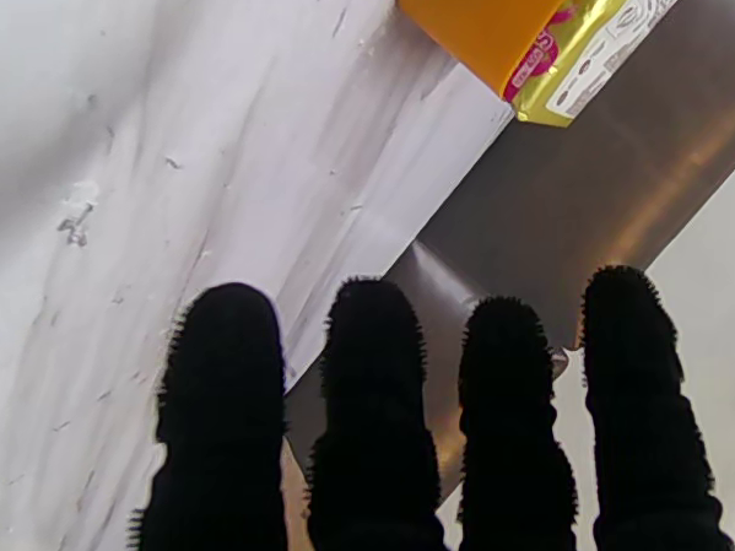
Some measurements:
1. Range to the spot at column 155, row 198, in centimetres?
Its depth is about 25.5 centimetres.
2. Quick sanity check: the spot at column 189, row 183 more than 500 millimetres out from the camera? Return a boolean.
False
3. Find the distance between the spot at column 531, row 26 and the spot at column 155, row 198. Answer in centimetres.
The distance is about 15.3 centimetres.
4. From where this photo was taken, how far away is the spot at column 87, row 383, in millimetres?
Roughly 314 millimetres from the viewpoint.
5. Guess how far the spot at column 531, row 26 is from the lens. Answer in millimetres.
It's roughly 258 millimetres from the lens.
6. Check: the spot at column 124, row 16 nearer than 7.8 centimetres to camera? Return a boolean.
False
